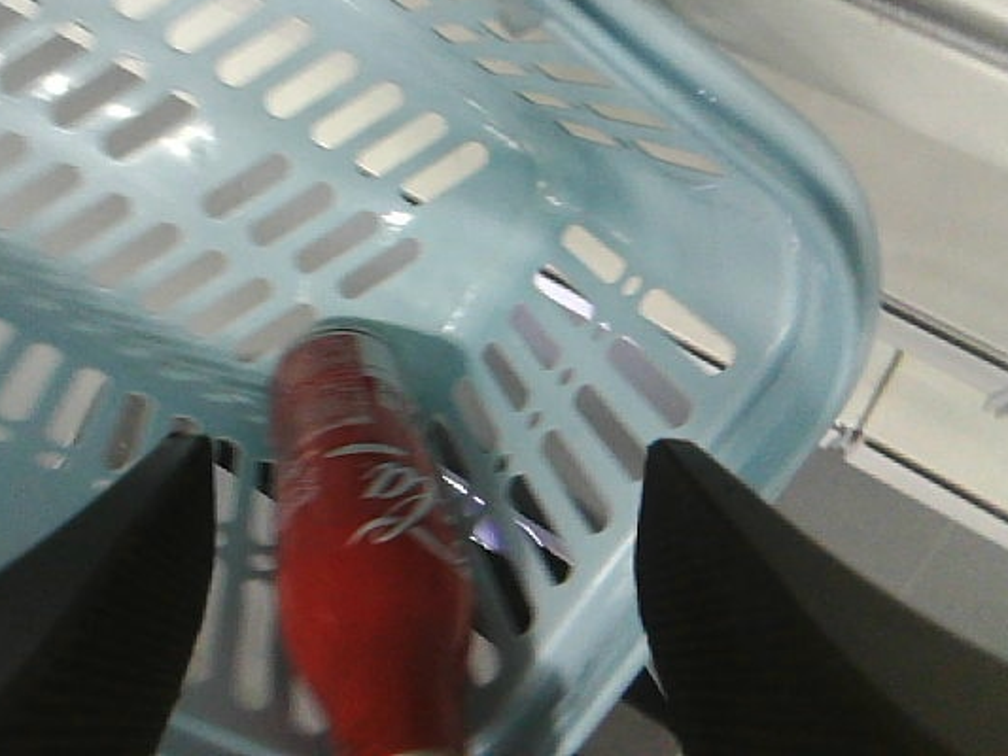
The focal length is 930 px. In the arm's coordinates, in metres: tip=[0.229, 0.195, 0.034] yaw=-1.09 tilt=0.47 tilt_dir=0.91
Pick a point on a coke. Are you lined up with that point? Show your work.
Coke: pixel (371, 562)
Spot straight below the gripper: (536, 397)
Error right in the image ≈ -0.032 m
Error up in the image ≈ -0.034 m
Image right, in the arm's axes = (cos(yaw), sin(yaw)) = (cos(-1.09), sin(-1.09)) = (0.462, -0.887)
Image up, in the arm's axes = (-sin(yaw), cos(yaw)) = (0.887, 0.462)
Move = error right × image right + error up × image up = -0.032 × (0.462, -0.887) + (-0.034) × (0.887, 0.462) = (-0.045, 0.013) m
Goal = tip + move = (0.229, 0.195) + (-0.045, 0.013) = (0.184, 0.208) m
Length of the move = √((-0.045)² + 0.013²) = 0.047 m
Lined up (within 0.02 m)? 0.047 ≥ 0.02, so no
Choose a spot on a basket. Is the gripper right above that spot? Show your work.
Basket: pixel (174, 108)
Spot straight below the gripper: (536, 397)
Error right in the image ≈ -0.132 m
Error up in the image ≈ 0.098 m
Image right, in the arm's axes = (cos(yaw), sin(yaw)) = (cos(-1.09), sin(-1.09)) = (0.462, -0.887)
Image up, in the arm's axes = (-sin(yaw), cos(yaw)) = (0.887, 0.462)
Move = error right × image right + error up × image up = -0.132 × (0.462, -0.887) + 0.098 × (0.887, 0.462) = (0.026, 0.162) m
Goal = tip + move = (0.229, 0.195) + (0.026, 0.162) = (0.255, 0.357) m
Length of the move = √(0.026² + 0.162²) = 0.164 m
Lined up (within 0.02 m)? 0.164 ≥ 0.02, so no
